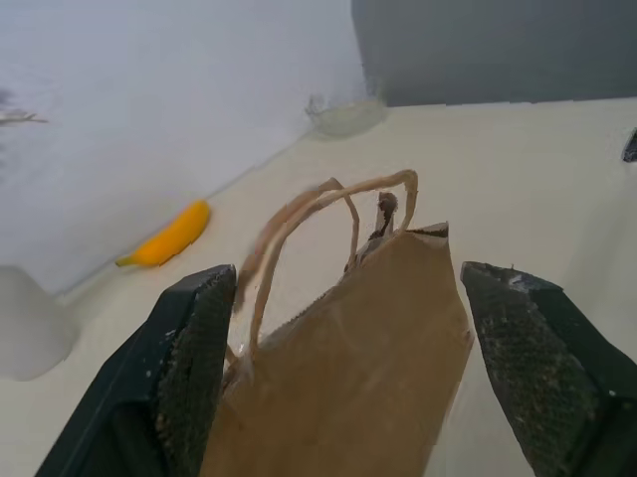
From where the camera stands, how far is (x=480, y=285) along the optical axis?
92 millimetres

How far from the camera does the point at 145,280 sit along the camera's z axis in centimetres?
54.8

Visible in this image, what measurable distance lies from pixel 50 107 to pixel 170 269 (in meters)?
0.290

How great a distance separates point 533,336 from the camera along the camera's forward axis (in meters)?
0.072

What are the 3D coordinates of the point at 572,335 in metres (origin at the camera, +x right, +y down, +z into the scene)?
(0.042, 0.016, 0.065)

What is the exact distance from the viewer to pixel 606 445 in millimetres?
59

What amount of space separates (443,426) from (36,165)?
615 millimetres

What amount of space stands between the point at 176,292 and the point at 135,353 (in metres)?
0.017

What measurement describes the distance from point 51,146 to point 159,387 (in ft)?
2.097

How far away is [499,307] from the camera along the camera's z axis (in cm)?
8.4

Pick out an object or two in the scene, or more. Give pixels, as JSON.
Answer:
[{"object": "bag", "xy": [368, 347]}]

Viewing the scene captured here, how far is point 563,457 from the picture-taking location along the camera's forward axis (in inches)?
2.55

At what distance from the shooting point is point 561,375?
2.54 inches

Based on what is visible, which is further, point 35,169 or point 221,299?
point 35,169

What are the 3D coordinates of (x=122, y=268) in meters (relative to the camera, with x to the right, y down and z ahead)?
(-0.302, 0.044, 0.605)

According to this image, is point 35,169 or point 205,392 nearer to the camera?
point 205,392

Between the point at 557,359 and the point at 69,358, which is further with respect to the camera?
the point at 69,358

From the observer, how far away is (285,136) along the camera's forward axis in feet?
2.688
